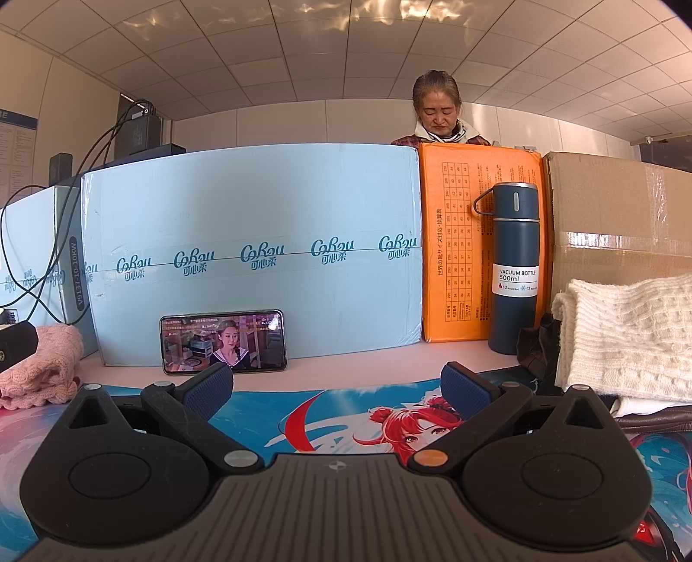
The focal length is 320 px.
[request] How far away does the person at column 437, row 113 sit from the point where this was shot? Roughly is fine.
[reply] 0.83 m
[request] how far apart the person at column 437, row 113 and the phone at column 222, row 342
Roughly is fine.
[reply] 0.87 m
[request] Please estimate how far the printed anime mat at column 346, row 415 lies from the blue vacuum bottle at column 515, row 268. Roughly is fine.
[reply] 0.27 m
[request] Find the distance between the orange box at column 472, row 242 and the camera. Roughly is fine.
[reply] 0.42 m
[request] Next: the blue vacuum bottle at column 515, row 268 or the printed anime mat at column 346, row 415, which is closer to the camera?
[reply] the printed anime mat
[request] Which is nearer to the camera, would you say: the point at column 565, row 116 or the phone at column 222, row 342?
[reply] the phone at column 222, row 342
